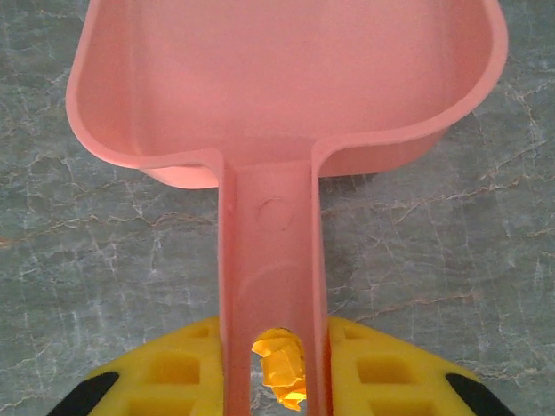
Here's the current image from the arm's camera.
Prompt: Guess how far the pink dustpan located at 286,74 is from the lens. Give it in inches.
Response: Seen from the camera, the pink dustpan located at 286,74 lies at a depth of 5.3 in.

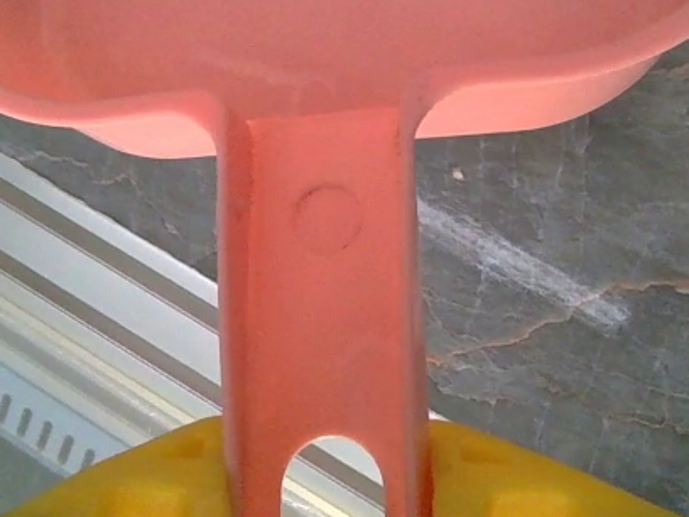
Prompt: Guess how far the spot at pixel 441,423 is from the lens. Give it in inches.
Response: Seen from the camera, the spot at pixel 441,423 lies at a depth of 3.4 in.

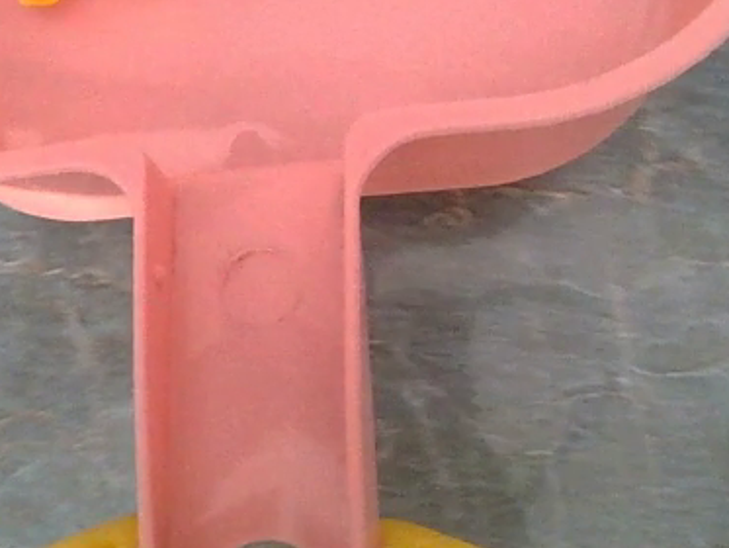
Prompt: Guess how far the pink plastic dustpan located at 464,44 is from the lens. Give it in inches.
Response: Seen from the camera, the pink plastic dustpan located at 464,44 lies at a depth of 5.0 in.

